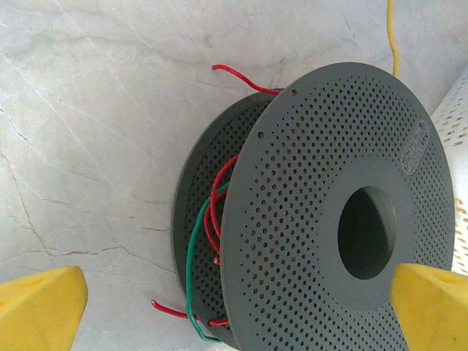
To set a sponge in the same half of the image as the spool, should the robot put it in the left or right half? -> right
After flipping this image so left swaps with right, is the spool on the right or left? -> left
